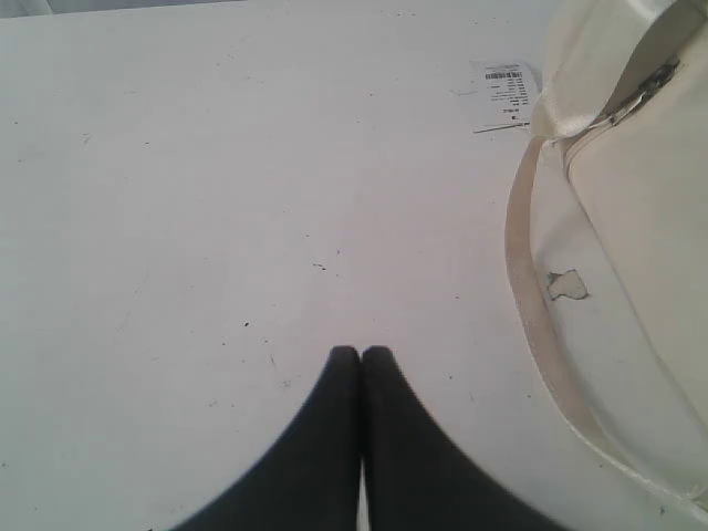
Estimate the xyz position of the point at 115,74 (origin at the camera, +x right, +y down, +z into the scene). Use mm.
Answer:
(-234, -165, 544)

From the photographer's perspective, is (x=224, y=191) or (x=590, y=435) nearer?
(x=590, y=435)

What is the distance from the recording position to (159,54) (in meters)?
0.574

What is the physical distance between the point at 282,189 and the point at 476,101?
0.188 m

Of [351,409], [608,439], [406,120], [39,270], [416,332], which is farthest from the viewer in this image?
[406,120]

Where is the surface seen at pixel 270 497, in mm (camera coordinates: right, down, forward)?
(-10, 31, 66)

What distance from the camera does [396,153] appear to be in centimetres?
41.0

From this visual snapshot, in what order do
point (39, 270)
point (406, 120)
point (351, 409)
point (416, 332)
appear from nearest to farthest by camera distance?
1. point (351, 409)
2. point (416, 332)
3. point (39, 270)
4. point (406, 120)

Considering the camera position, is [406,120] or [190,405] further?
[406,120]

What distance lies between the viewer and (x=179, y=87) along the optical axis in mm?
514

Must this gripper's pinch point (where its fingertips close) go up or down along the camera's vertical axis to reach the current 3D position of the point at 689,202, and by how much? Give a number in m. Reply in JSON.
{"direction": "up", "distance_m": 0.050}

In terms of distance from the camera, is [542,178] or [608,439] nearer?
[608,439]

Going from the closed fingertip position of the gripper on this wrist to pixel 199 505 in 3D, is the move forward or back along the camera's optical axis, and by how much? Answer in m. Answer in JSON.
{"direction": "forward", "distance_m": 0.106}

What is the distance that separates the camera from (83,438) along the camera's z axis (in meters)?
0.252

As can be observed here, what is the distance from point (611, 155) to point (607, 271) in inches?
2.57

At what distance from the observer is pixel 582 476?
0.733 feet

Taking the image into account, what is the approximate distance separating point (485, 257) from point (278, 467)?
0.264 metres

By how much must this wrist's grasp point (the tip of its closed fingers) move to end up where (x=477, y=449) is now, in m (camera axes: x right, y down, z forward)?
(0.052, 0.058, 0.115)

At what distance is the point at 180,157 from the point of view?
16.73 inches

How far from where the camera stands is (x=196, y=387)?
0.878 ft

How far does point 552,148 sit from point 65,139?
38.2 cm

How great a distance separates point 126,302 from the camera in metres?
0.314

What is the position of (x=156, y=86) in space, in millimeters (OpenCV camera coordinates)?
(-185, -146, 518)

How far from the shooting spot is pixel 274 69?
531mm

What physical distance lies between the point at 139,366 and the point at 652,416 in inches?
9.57

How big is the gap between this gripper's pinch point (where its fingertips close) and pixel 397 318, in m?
0.173

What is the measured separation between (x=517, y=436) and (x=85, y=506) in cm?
18.4
